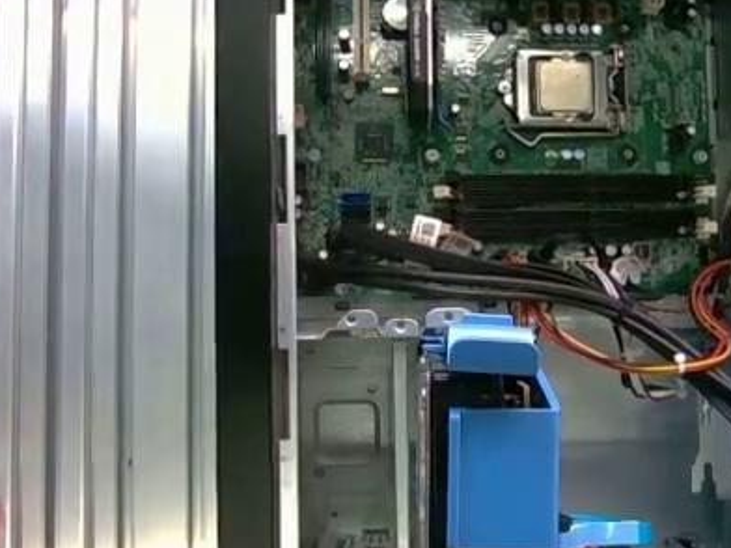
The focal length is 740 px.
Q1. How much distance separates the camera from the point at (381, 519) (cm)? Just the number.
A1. 41.7

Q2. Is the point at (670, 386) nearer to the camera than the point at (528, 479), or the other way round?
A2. point at (528, 479)

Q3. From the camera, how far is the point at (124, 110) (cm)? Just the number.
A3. 44.2

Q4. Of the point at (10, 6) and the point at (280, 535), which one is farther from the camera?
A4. point at (10, 6)

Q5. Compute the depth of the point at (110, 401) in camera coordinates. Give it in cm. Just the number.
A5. 43.1

